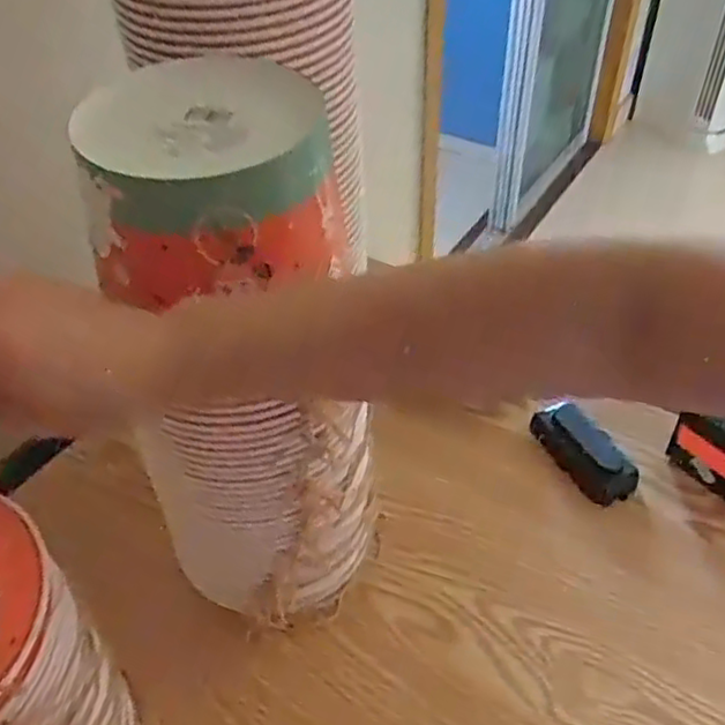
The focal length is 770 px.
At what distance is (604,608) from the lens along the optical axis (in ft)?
2.00

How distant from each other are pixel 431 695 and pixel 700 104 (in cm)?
242.7

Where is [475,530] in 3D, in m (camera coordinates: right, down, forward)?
(0.096, 0.144, 0.662)

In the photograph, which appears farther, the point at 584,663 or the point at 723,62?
the point at 723,62

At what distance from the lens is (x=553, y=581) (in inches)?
24.75

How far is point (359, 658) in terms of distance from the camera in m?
0.59

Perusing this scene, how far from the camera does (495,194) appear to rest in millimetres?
2825

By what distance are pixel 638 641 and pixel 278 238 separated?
0.42 meters

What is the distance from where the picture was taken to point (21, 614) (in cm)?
37.3

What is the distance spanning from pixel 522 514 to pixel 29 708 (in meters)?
0.42

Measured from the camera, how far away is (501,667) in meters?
0.58

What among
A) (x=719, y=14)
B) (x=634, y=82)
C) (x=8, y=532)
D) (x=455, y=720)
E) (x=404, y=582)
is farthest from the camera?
(x=634, y=82)

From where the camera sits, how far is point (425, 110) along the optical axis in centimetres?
249.1

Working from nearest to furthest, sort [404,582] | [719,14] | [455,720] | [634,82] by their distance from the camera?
[455,720]
[404,582]
[719,14]
[634,82]

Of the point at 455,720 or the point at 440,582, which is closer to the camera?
the point at 455,720

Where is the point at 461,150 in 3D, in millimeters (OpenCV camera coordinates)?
(334, -716, 2614)

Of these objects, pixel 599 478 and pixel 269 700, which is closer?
pixel 269 700

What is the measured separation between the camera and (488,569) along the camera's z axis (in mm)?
636

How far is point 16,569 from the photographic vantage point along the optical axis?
379 mm

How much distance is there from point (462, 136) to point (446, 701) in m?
2.26

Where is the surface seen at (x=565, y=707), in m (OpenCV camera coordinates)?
(0.146, 0.248, 0.556)

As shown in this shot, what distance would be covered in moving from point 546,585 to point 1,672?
0.41 meters

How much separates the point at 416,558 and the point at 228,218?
0.37 metres
